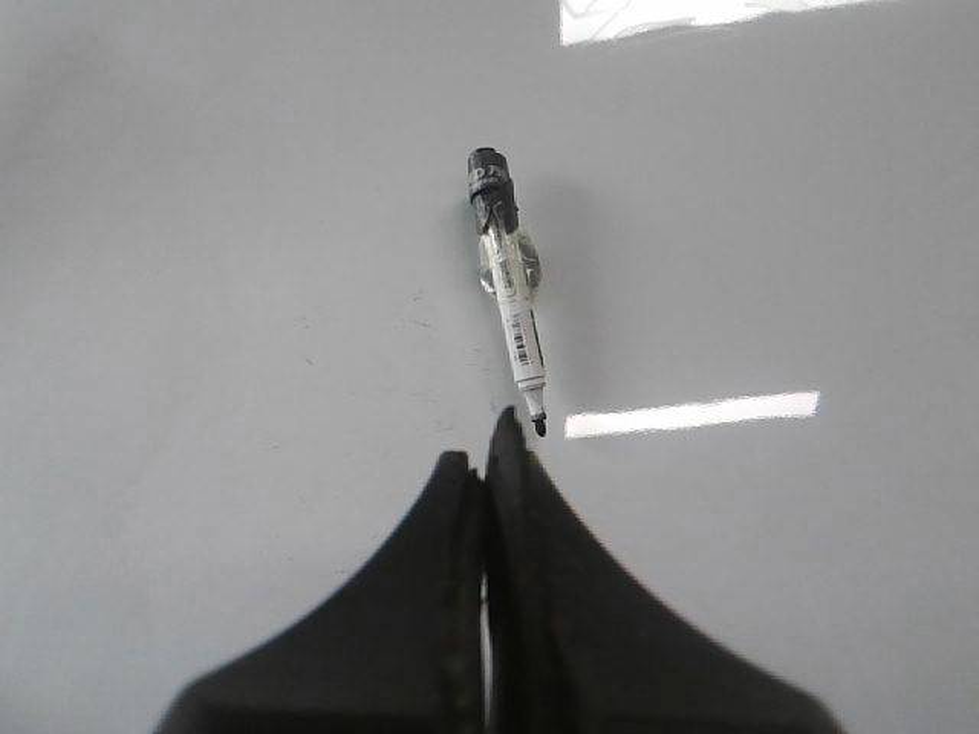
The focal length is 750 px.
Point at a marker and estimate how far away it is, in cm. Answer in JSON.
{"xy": [508, 253], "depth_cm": 34.3}
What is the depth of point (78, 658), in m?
0.34
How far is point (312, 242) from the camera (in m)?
0.38
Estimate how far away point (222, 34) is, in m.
0.40
